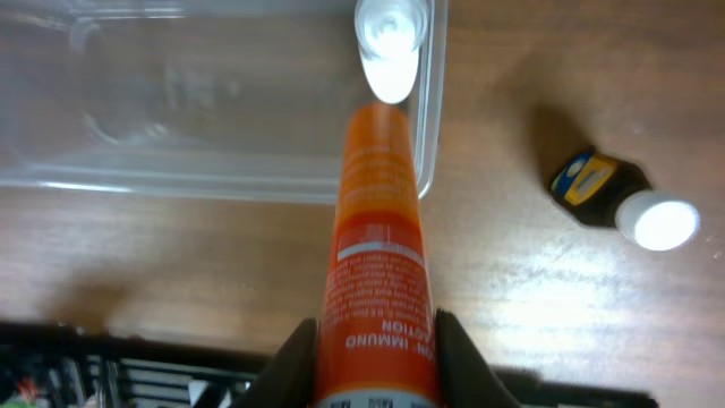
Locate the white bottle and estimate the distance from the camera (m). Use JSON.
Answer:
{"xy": [389, 45], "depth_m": 0.176}

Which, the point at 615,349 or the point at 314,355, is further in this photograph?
the point at 615,349

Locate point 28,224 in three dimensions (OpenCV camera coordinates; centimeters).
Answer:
(-33.8, 2.3, 37.3)

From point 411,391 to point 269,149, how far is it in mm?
280

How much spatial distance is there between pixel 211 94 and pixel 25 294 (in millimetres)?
321

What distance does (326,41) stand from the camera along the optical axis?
292 mm

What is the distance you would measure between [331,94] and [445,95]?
0.093 metres

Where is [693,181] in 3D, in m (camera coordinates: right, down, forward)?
(0.272, -0.017, 0.296)

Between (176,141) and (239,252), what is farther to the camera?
(239,252)

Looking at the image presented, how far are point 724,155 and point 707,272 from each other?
0.103 metres

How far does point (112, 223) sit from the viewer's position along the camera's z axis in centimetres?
36.3

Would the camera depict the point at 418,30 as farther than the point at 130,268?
No

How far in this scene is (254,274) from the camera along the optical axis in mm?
364

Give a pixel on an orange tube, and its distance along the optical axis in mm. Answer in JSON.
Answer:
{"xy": [377, 261], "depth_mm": 101}

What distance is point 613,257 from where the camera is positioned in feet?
1.054

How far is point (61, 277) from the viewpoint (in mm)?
389

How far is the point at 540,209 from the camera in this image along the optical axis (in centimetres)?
31.5

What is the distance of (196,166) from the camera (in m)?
0.335

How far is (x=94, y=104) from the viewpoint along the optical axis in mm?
327
